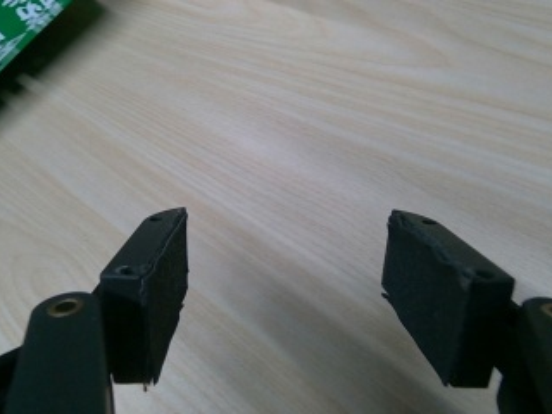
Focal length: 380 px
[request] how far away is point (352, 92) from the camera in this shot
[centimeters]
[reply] 15.9 cm
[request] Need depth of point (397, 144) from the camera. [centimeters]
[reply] 14.4 cm
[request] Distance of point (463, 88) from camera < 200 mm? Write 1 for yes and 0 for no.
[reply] 1
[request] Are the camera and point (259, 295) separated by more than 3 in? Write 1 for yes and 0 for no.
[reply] 1
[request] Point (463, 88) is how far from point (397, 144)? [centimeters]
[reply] 3.5 cm
